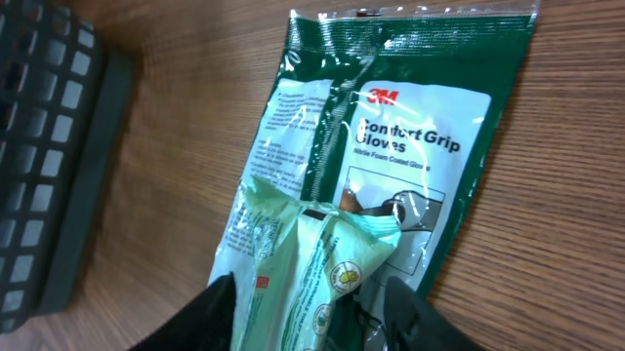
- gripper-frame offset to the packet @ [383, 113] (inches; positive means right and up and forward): (1.4, 1.3, 3.3)
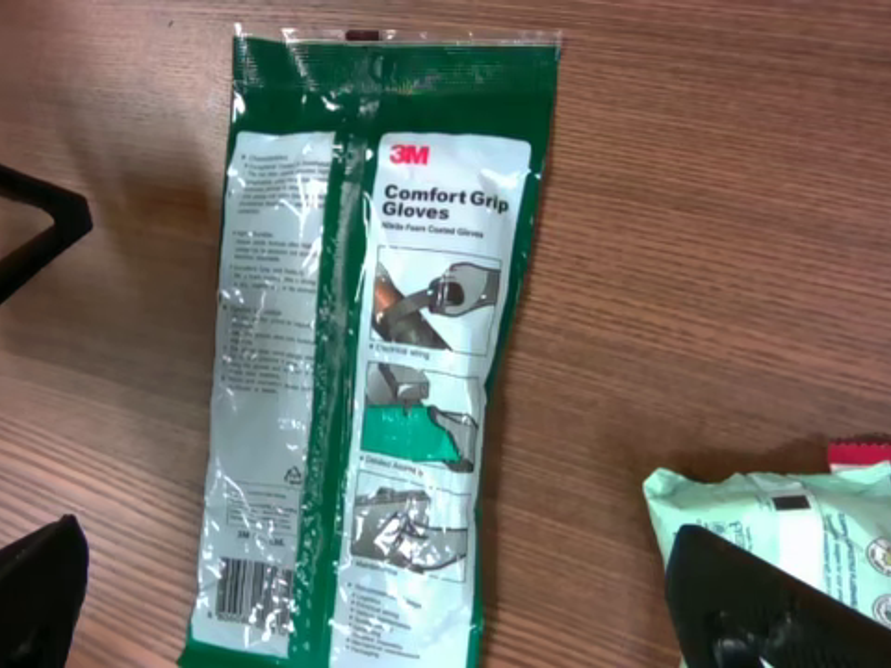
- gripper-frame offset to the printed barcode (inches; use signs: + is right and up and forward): (-2.3, -5.8, 5.1)
